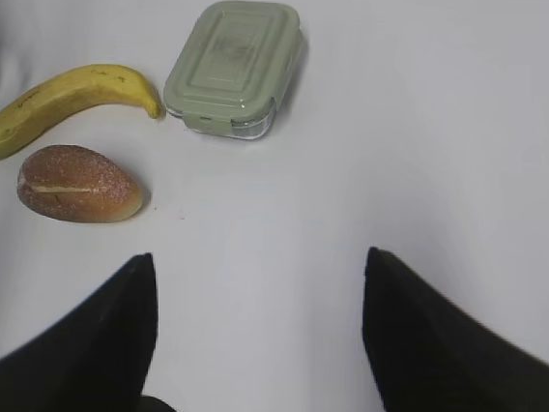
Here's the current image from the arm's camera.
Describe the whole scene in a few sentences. A yellow banana, a brown bread roll and a green lidded container sit on a plain white surface. Two dark gripper fingers reach in from the bottom of the view, and the right side of the surface is mostly empty.
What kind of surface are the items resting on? They are resting on a smooth, plain white surface.
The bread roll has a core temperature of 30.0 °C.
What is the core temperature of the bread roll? The core temperature of the bread roll is 30.0 °C.
I'm trying to figure out if the banana at [59, 103] or the bread at [78, 184] is closer to the camera. Which? the bread
Which is closest to the camera between the surface at [133, 231] and the surface at [216, 389]? the surface at [216, 389]
please estimate depth for the surface at [51, 376]
Give it in cm. A rough figure will do. 7 cm
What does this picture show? It shows a banana, a bread roll and a green lidded container on a pale surface, with dark gripper fingers in the foreground.
Checking: how far is the lunch box at [233, 67] from my camera right now? Give it in cm. A rough figure will do. 41 cm
